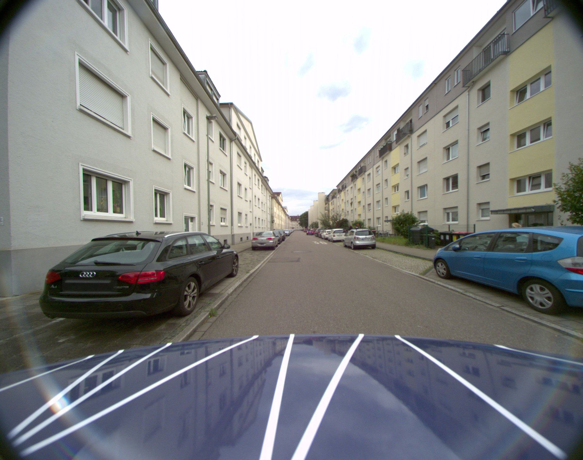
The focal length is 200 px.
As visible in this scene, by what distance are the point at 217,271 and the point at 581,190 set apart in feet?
37.0

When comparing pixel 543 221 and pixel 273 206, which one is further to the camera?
pixel 273 206

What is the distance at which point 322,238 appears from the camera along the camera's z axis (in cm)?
3267

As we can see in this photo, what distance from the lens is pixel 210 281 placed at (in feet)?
14.6

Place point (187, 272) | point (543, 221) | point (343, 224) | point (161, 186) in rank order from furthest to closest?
point (343, 224)
point (543, 221)
point (161, 186)
point (187, 272)

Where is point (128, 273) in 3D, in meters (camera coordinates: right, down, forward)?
(-2.26, 0.56, 2.82)

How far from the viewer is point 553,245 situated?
11.7 ft

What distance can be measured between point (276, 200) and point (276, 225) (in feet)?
23.8

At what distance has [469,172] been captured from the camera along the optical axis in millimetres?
15608

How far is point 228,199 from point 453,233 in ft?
58.6

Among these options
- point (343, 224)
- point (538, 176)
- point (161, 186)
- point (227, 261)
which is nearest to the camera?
point (227, 261)

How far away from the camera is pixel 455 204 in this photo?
1712 centimetres

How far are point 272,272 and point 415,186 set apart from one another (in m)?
21.9

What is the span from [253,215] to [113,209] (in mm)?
20756

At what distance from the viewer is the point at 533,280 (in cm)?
364

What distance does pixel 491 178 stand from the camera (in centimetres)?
1388

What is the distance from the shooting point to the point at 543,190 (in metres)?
11.2

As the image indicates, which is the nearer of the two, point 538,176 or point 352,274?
point 352,274

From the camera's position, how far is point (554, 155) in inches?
413

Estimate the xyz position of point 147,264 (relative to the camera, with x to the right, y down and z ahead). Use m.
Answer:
(-2.12, 0.47, 3.00)

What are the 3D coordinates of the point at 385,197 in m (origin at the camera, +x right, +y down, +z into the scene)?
(13.88, -5.18, 30.52)

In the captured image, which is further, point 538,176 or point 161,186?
point 538,176

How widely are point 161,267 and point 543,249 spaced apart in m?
6.53
